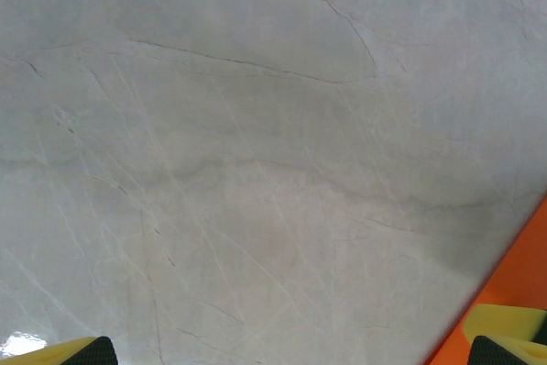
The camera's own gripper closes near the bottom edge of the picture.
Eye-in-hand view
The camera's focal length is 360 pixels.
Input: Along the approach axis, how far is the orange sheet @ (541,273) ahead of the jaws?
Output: 0.120 m.
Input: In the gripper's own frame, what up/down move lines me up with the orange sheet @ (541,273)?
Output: Down: 0.058 m.
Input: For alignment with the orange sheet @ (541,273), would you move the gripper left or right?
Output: Right.
